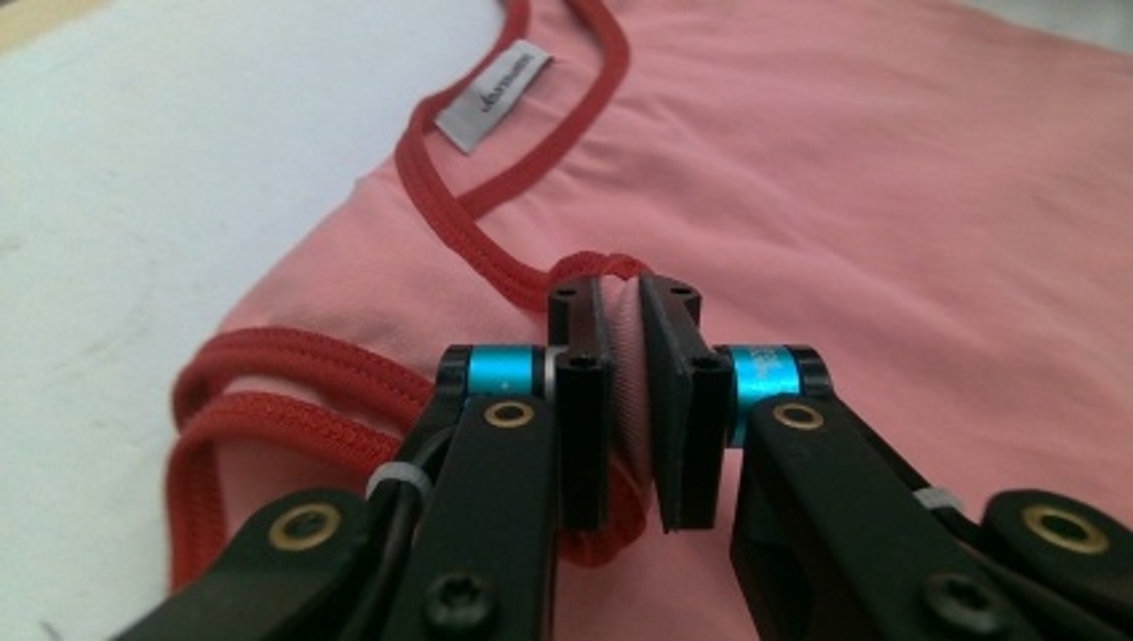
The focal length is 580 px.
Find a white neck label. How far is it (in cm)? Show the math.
Pixel: (484, 100)
Edges: (479, 78), (510, 107)
Size in the image = √((510 - 479)² + (107 - 78)²) = 42 px
Real size ≈ 1.5 cm
Depth = focal length × real size / size in the image = 580 × 1.5 / 42 = 20.7 cm
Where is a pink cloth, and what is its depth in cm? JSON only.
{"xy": [851, 158], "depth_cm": 18.8}
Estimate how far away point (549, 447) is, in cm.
6.6
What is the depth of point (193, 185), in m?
0.178
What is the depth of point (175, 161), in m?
0.184
